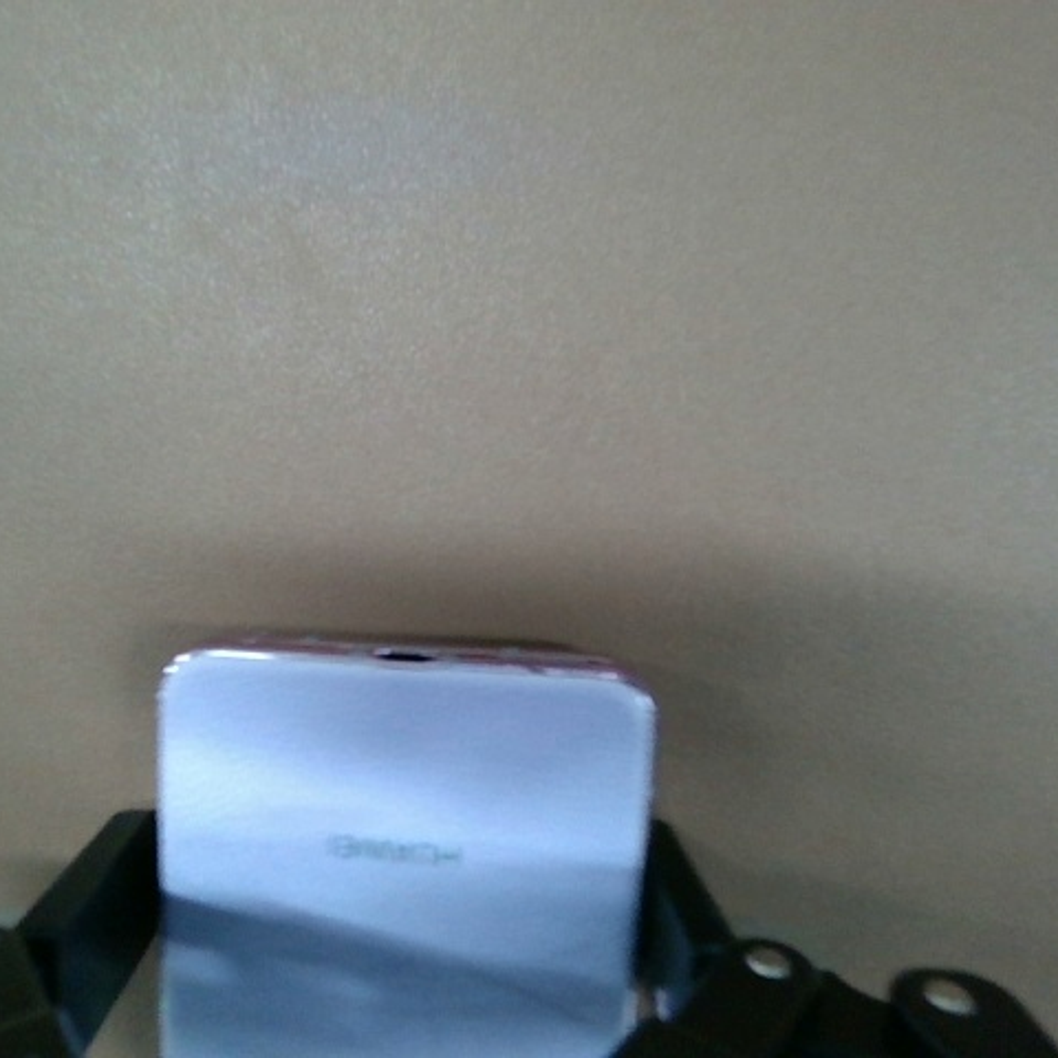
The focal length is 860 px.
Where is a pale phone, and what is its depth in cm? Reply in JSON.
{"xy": [402, 825], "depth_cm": 12.3}
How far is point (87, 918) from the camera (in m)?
0.12
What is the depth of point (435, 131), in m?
0.13
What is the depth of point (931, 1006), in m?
0.10
